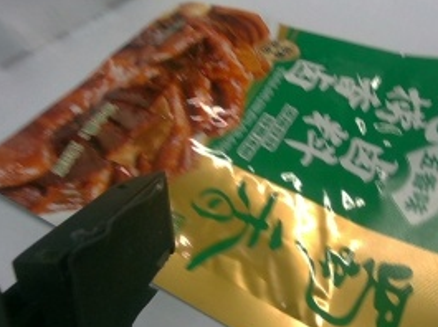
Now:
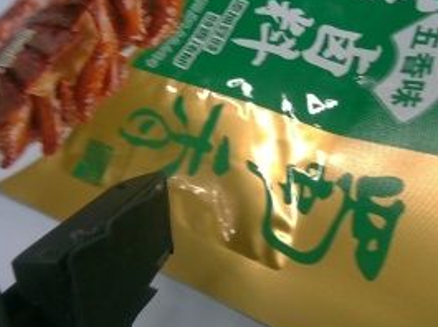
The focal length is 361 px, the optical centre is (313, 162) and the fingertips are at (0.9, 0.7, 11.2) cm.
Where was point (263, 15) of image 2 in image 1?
[310, 124]
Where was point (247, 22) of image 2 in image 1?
[297, 128]
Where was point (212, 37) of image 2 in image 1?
[268, 135]
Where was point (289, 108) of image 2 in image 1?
[329, 203]
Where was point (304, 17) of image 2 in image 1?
[341, 130]
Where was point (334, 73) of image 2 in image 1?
[363, 178]
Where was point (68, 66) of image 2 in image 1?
[147, 142]
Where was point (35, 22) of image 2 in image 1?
[118, 98]
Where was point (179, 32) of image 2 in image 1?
[241, 127]
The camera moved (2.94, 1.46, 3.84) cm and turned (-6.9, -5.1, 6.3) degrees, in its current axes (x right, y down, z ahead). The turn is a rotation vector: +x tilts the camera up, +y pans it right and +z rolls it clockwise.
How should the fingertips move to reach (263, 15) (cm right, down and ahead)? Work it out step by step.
Same point in image 1: (310, 124)
Lens distortion: small
Without the rotation = (310, 124) rotated by (6.9, 5.1, -6.3) degrees = (336, 78)
Disparity in x = 336 − 263 = 73 px
Pixels from centre = 336 − 313 = 23 px
Depth = (focal length × move right − pixels from centre × move ahead) / disparity = (361 × 2.94 − 23 × 3.84) / 73 = (1061.34 − 88.32) / 73 = 973.02 / 73 = 13.3 cm
Right of the camera = (x − centre x) × depth / focal length = (263 − 313) × 13.3 / 361 = -1.8 cm
Down from the camera = (y − centre y) × depth / focal length = (15 − 162) × 13.3 / 361 = -5.4 cm
Offset = (right, down, depth) − fingertips = (-1.8, -5.4, 13.3) − (0.9, 0.7, 11.2) = (-2.7, -6.1, 2.1) cm
If I closed now, would that point be between the fingertips? no
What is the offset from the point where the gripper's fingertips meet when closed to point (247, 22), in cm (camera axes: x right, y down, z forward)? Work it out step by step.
Same point in image 1: (297, 128)
Lens distortion: small
Without the rotation = (297, 128) rotated by (6.9, 5.1, -6.3) degrees = (323, 84)
Disparity in x = 323 − 247 = 76 px
Pixels from centre = 323 − 313 = 10 px
Depth = (focal length × move right − pixels from centre × move ahead) / disparity = (361 × 2.94 − 10 × 3.84) / 76 = (1061.34 − 38.4) / 76 = 1022.94 / 76 = 13.5 cm
Right of the camera = (x − centre x) × depth / focal length = (247 − 313) × 13.5 / 361 = -2.5 cm
Down from the camera = (y − centre y) × depth / focal length = (22 − 162) × 13.5 / 361 = -5.2 cm
Offset = (right, down, depth) − fingertips = (-2.5, -5.2, 13.5) − (0.9, 0.7, 11.2) = (-3.4, -5.9, 2.3) cm
If I closed now, would that point be between the fingertips? no
